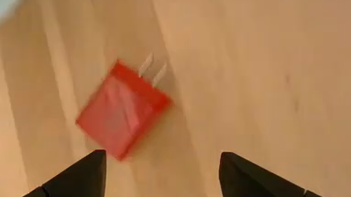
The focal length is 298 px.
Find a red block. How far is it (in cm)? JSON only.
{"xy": [124, 109], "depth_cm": 20.3}
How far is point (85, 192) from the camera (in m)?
0.08
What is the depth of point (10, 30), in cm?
26.1
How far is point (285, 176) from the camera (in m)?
0.20
